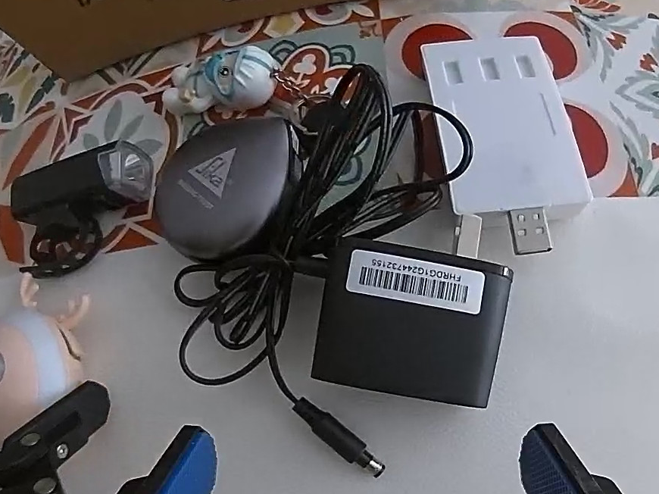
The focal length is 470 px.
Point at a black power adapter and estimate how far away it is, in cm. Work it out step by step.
Location: (408, 321)
Edges: (322, 306), (501, 339)
Size in the image = √((501 − 322)² + (339 − 306)²) = 182 px
True size ≈ 5.1 cm
Distance from the camera = focal length × true size / size in the image = 470 × 5.1 / 182 = 13.2 cm
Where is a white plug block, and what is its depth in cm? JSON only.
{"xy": [497, 85], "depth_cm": 15.2}
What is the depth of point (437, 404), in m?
0.152
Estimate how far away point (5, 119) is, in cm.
22.0
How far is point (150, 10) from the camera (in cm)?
16.8
